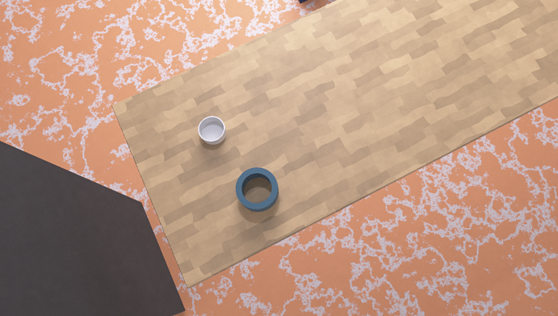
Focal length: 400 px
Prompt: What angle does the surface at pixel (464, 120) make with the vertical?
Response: 90 deg

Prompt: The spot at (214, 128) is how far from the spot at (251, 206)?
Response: 25.1 centimeters

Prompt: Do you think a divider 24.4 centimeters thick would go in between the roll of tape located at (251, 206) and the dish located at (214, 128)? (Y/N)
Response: N

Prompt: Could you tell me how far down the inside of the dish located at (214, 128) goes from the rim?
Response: 2.8 centimeters

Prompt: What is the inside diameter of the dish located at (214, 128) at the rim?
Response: 6.6 centimeters

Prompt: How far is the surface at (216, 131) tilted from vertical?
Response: 90 deg

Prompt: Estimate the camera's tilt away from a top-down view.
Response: 16 deg

